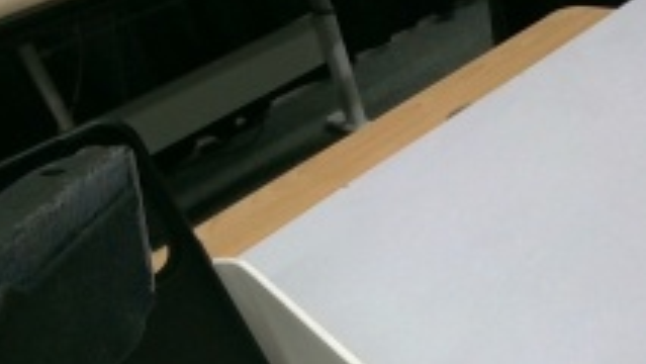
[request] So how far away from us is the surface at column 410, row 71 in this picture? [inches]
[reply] About 92.7 in.
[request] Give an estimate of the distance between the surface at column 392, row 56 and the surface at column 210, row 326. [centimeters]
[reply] About 234.7 cm.
